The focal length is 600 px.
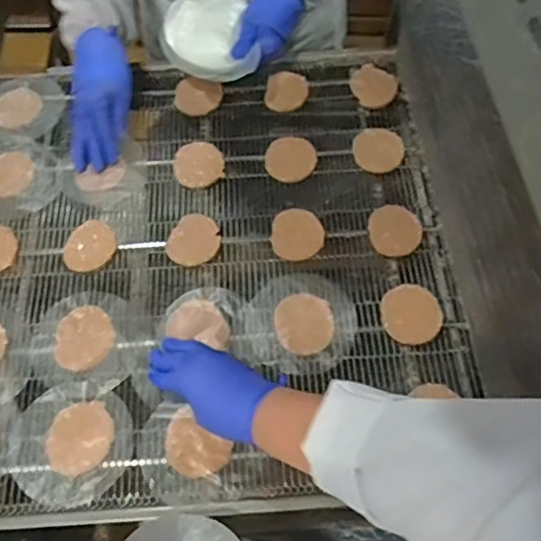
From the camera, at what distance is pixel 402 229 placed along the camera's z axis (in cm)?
73.1

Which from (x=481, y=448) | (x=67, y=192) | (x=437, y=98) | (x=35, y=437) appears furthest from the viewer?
(x=67, y=192)

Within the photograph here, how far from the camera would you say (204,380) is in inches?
22.52

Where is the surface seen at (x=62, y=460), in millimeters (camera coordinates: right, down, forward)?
(-211, 192, 600)

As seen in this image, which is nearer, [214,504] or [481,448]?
[481,448]

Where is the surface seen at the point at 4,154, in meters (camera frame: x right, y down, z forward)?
(-0.357, -0.156, 0.794)

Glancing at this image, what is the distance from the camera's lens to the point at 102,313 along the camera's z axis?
0.68 m

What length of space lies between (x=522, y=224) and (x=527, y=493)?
0.888 ft

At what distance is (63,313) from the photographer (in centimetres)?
67.8

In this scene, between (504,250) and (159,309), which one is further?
(159,309)

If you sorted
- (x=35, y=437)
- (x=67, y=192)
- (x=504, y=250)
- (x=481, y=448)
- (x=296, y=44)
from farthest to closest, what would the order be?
(x=296, y=44)
(x=67, y=192)
(x=35, y=437)
(x=504, y=250)
(x=481, y=448)

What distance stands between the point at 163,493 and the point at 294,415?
6.58 inches

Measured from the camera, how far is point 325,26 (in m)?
0.99

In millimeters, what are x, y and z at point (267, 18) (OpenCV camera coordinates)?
(-5, -337, 798)

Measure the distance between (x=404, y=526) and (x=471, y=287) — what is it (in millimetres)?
260

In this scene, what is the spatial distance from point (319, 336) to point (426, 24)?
0.39m

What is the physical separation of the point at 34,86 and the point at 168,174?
263 millimetres

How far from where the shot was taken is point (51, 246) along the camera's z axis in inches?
28.68

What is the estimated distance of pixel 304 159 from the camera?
78.5 cm

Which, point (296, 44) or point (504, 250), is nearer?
point (504, 250)

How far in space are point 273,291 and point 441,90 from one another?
29.3 centimetres

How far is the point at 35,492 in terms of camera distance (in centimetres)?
58.6

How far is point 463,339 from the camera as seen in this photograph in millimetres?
658
